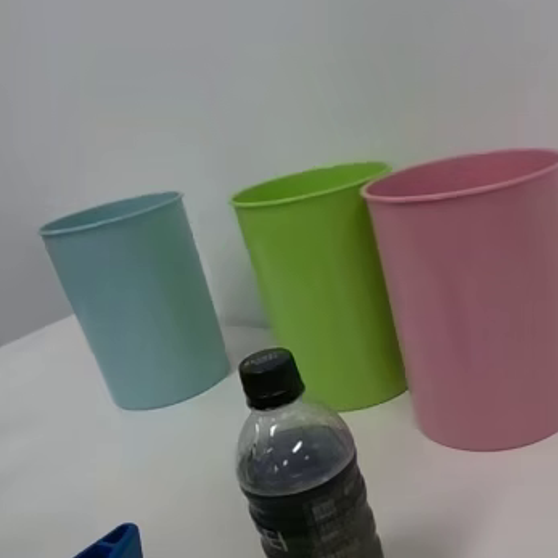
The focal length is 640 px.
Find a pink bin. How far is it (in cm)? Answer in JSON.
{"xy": [480, 298], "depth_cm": 47.8}
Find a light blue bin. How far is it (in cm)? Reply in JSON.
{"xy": [137, 298], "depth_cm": 69.0}
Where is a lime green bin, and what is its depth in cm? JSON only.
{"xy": [322, 285], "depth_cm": 58.8}
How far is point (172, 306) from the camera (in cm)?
71.4
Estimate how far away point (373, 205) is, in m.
0.491
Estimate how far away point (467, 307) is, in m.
0.484
